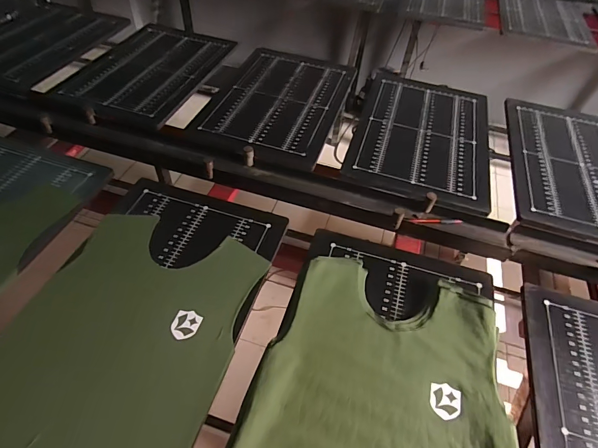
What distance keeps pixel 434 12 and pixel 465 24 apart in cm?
17.2

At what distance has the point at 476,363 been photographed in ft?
2.161

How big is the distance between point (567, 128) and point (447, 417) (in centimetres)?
114.6

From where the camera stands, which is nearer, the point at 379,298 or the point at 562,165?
the point at 379,298

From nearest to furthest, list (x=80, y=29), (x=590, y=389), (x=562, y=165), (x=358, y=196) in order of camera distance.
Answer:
(x=590, y=389), (x=358, y=196), (x=562, y=165), (x=80, y=29)

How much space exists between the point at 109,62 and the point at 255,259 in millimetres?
1090

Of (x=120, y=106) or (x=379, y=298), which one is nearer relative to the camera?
(x=379, y=298)

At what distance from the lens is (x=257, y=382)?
0.613m

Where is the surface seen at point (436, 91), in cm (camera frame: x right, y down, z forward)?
(51.2, -49.3, 136.9)

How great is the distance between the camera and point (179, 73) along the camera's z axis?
1.277 meters

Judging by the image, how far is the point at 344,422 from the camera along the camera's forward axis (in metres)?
0.592

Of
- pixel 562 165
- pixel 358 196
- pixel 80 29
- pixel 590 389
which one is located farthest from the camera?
pixel 80 29

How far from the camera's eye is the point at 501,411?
60.4cm

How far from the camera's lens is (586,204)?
1.007m

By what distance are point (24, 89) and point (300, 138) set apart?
94.2 centimetres

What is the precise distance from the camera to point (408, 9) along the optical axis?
1864mm

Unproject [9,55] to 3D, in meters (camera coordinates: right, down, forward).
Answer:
(-1.086, -0.634, 1.379)

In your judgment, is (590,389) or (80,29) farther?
(80,29)

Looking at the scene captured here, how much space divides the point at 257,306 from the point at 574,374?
1.293 m

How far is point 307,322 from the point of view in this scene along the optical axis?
0.688 m

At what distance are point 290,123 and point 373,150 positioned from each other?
271 mm

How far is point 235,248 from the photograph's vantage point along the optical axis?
0.822 meters

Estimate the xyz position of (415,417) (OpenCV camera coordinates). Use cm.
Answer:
(19.0, 31.7, 60.1)
